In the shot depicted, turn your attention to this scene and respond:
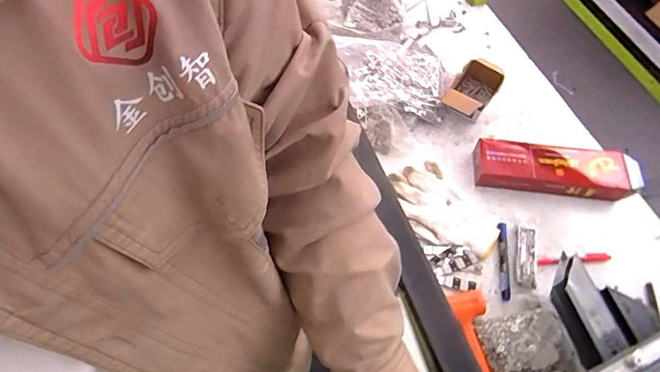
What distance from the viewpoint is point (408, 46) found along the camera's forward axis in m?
1.06

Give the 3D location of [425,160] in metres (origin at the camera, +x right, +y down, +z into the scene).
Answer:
(0.199, -0.053, 0.923)

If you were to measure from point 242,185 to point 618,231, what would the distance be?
2.803ft

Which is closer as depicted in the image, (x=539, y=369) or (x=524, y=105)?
(x=539, y=369)

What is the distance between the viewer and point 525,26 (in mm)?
2015

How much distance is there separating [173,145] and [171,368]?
0.16 meters

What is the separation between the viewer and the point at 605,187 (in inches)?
33.38

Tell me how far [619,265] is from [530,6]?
1.52 m

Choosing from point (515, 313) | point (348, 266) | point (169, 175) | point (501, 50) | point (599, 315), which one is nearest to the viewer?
point (169, 175)

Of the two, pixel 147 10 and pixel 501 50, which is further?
pixel 501 50

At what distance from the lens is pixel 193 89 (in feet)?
0.67

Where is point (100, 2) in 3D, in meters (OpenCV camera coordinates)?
(-0.091, -0.073, 0.177)

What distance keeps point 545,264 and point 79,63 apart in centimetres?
81.9

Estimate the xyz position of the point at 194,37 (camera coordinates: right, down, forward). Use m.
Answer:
(-0.059, -0.065, 0.194)

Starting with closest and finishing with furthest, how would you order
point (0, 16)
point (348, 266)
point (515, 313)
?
1. point (0, 16)
2. point (348, 266)
3. point (515, 313)

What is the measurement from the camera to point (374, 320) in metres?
0.36

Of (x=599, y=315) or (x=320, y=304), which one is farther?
(x=599, y=315)

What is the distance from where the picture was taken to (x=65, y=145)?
0.19 m

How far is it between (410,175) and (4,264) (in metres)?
0.77

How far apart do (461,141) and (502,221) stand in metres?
0.21

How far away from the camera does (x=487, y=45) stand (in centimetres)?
109.3

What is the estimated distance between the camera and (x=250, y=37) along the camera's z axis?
24.0 cm

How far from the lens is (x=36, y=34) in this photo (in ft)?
0.54
